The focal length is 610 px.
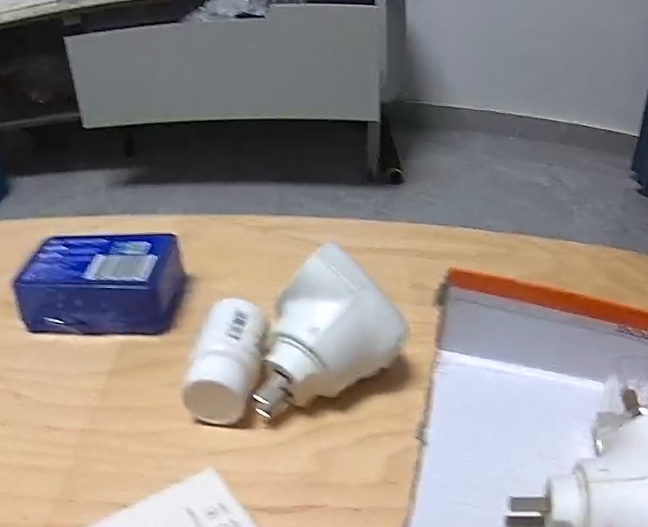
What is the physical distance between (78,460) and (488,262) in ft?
0.87

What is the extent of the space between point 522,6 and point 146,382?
1463 millimetres

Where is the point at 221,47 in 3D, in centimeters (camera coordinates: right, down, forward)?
(-16.9, -40.0, 105.7)

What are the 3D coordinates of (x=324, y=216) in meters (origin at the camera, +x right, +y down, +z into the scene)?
(0.002, -0.092, 1.188)

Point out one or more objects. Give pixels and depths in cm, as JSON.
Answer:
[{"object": "white plug light", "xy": [627, 511], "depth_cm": 17.4}, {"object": "white plug adapter", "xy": [333, 330], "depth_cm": 25.3}, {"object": "white bottle", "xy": [222, 362], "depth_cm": 25.0}, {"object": "wooden table", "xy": [14, 395], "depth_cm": 26.6}, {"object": "blue box", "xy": [101, 281], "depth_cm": 29.6}]

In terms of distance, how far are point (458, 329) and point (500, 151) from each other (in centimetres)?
131.9

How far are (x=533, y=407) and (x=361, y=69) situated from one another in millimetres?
914

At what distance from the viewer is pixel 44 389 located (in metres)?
0.27

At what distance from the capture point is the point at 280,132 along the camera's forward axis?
5.031 ft

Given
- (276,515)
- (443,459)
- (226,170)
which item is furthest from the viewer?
(226,170)

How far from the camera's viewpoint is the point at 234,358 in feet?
0.83

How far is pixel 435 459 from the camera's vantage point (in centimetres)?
24.1

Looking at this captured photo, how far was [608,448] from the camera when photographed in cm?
20.1

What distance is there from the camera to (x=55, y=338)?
0.30m

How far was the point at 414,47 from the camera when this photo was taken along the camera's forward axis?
1.50 metres

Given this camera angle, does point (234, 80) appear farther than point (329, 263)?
Yes

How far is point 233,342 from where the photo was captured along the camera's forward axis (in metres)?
0.26

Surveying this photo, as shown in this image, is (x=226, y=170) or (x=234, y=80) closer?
(x=234, y=80)
